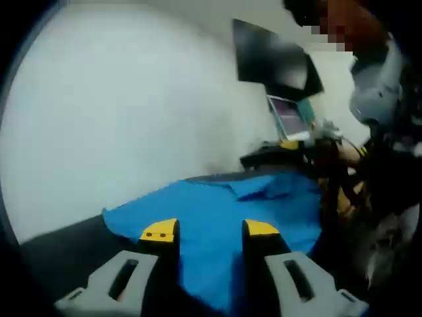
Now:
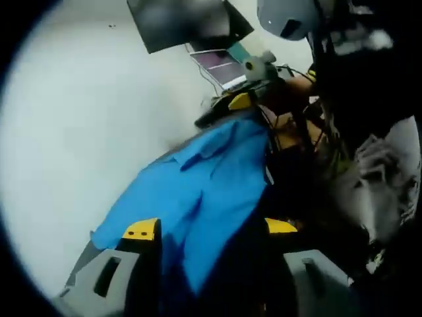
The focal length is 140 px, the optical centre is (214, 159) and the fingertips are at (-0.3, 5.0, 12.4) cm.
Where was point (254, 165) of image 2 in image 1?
[308, 220]
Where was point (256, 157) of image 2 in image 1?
[310, 213]
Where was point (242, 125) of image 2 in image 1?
[301, 180]
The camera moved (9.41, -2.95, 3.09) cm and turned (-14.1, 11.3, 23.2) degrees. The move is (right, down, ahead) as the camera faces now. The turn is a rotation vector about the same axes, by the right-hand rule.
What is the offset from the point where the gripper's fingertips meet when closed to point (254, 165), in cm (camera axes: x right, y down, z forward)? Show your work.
Match in image 1: (308, 220)
Lens distortion: too large to triangulate
Depth by eye: about 18.2 cm
Right of the camera: about 5.3 cm
Down from the camera: about 0.9 cm
From the fingertips = (right, down, depth) - fingertips = (5.3, 0.9, 18.2) - (-0.3, 5.0, 12.4) = (5.6, -4.1, 5.8) cm
If I closed now, would that point be between the fingertips? no
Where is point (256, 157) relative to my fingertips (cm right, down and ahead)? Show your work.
Match in image 1: (310, 213)
Lens distortion: too large to triangulate
Depth by eye: about 19.4 cm
Right of the camera: about 6.0 cm
Down from the camera: about -0.2 cm
From the fingertips = (right, down, depth) - fingertips = (6.0, -0.2, 19.4) - (-0.3, 5.0, 12.4) = (6.3, -5.2, 7.0) cm
If I closed now, would that point be between the fingertips? no
